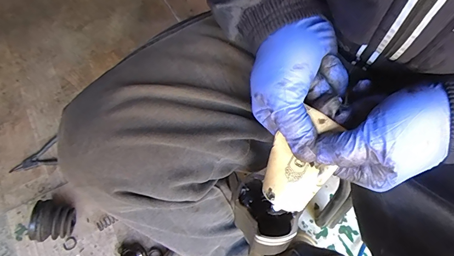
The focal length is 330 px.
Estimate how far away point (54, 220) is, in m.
0.678
